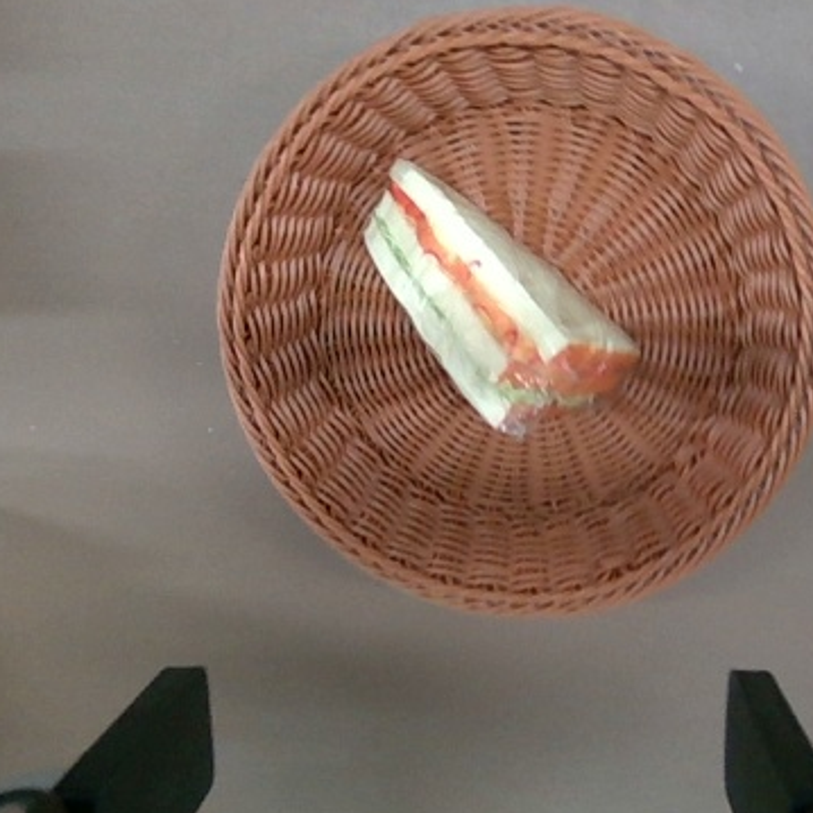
Would the basket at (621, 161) remain out ahead of the end effector after it moves 50 centimetres forward?
Answer: No
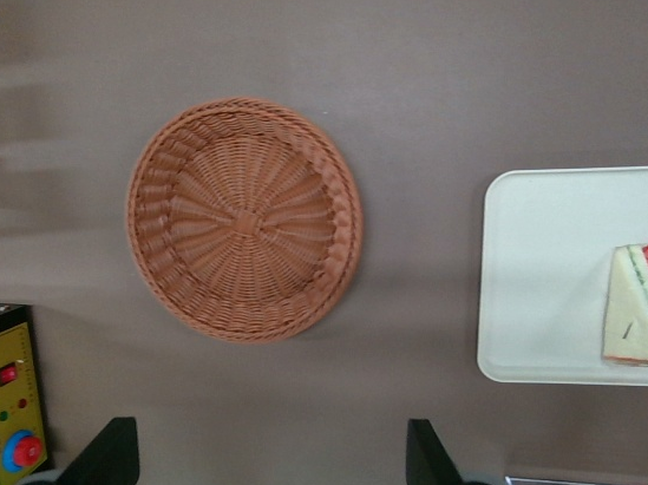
Would the basket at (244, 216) remain out ahead of the end effector after it moves 90 centimetres forward?
Answer: No
